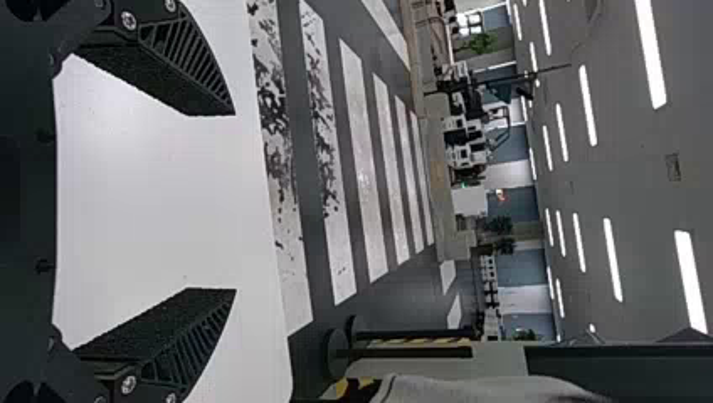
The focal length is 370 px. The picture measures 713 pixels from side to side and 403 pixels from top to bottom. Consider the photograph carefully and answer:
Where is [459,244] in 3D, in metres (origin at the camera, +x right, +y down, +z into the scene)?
(1.778, 0.810, 6.653)

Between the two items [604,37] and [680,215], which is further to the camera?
[604,37]

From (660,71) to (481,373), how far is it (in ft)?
10.388

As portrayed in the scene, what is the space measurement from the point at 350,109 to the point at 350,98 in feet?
0.421

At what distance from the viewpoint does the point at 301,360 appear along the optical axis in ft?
6.781

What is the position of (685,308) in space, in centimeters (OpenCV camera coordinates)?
(313.0, 105.2, 351.4)

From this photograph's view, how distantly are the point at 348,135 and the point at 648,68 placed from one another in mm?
2923

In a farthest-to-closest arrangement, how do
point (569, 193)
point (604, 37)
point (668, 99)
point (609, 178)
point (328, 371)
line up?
1. point (569, 193)
2. point (609, 178)
3. point (604, 37)
4. point (668, 99)
5. point (328, 371)

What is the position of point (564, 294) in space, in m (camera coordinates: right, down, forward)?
(5.819, 2.738, 10.463)

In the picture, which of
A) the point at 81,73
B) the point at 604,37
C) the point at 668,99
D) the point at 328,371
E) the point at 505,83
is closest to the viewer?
the point at 81,73

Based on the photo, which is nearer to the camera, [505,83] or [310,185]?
[310,185]

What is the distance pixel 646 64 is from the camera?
3.494 m

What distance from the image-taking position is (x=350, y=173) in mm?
3164

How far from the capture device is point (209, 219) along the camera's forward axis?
0.537 metres

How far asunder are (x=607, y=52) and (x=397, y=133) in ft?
9.235

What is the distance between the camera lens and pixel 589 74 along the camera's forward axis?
540.5 cm

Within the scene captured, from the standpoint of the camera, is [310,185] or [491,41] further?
[491,41]

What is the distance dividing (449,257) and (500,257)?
8344 millimetres

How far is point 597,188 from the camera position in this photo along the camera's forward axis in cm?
586.2

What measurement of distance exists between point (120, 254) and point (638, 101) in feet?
15.965

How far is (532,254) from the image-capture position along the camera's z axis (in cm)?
1350.1

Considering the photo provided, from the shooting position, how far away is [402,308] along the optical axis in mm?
4086

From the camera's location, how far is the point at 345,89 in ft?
10.899
